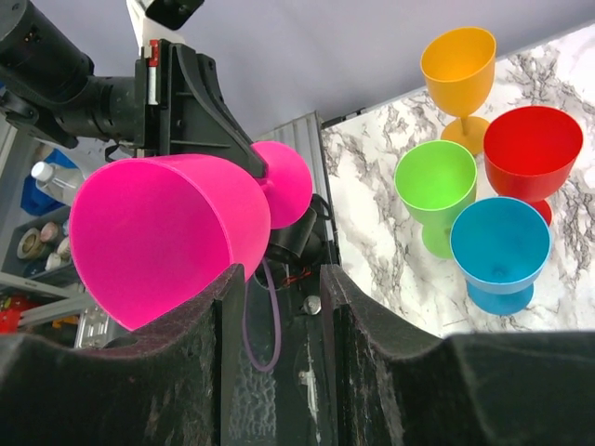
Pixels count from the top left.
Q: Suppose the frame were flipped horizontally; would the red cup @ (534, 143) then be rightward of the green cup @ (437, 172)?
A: No
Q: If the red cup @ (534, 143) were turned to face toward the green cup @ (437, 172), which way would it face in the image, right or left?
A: Left
